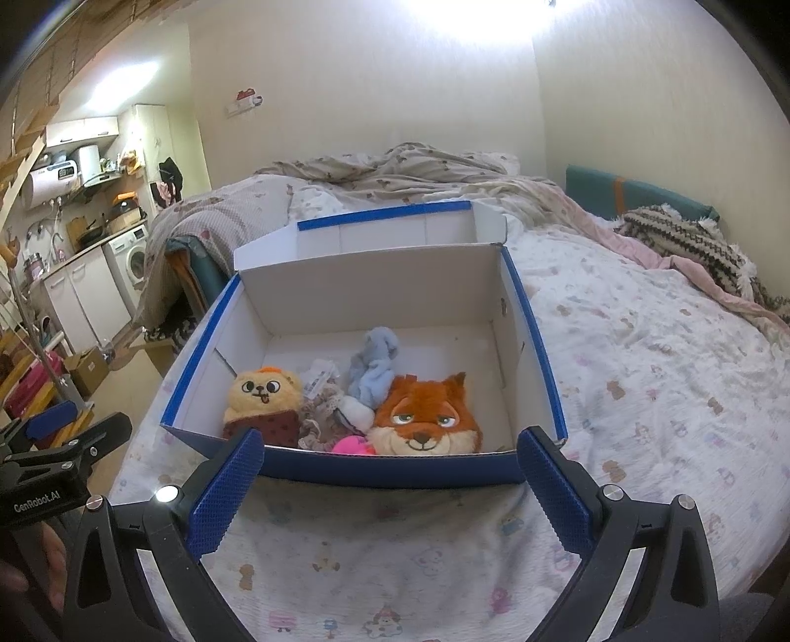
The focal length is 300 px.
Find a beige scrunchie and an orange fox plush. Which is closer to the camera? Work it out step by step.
Beige scrunchie: pixel (321, 416), depth ≈ 31.2 cm
Orange fox plush: pixel (425, 419), depth ≈ 26.8 cm
Depths: 26.8 < 31.2
Closer to the camera: orange fox plush
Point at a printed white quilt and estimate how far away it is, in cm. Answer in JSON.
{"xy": [642, 396], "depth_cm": 28.3}
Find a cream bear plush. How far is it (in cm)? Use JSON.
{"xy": [263, 398], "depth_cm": 29.4}
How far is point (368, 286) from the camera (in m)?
0.37
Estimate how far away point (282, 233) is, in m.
0.50
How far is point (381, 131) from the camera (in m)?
1.40
